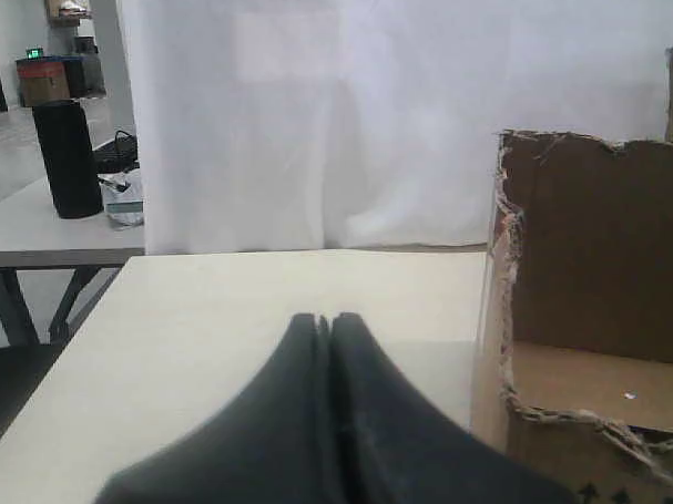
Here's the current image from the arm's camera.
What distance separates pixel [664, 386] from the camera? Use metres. 0.421 metres
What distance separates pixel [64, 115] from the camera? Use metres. 0.856 metres
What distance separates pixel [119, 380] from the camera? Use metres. 0.486 metres
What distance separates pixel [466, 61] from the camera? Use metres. 0.610 metres
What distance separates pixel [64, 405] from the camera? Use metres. 0.459 metres
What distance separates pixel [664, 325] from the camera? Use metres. 0.429 metres
